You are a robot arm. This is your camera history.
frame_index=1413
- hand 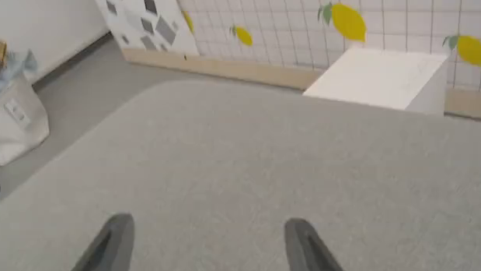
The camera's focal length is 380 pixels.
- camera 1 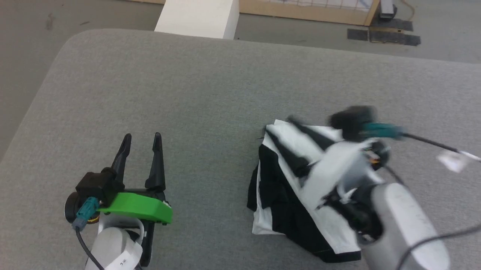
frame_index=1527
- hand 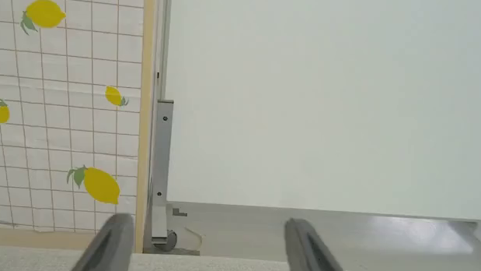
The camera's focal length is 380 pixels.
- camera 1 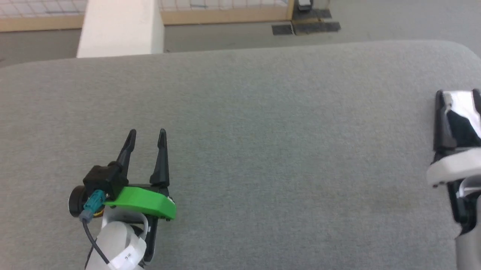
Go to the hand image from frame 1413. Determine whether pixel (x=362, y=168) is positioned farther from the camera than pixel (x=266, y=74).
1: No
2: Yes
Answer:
1
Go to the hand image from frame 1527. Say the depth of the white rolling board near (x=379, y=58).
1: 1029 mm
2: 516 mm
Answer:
1
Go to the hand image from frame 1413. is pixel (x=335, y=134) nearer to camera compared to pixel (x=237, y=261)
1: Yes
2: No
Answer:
2
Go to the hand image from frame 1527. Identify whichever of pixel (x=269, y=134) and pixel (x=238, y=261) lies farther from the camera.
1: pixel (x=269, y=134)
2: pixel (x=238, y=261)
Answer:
1
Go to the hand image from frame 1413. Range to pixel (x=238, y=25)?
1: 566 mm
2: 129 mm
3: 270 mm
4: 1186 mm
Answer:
4
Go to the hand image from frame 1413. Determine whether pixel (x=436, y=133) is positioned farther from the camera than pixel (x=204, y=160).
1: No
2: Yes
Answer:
1
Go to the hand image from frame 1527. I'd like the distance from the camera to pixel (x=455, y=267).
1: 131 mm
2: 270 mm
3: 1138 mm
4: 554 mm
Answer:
3
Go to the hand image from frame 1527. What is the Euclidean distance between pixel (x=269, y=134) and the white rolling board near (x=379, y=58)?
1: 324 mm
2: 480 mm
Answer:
1
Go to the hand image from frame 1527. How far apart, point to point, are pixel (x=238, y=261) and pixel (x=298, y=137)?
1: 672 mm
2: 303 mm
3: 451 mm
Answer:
1
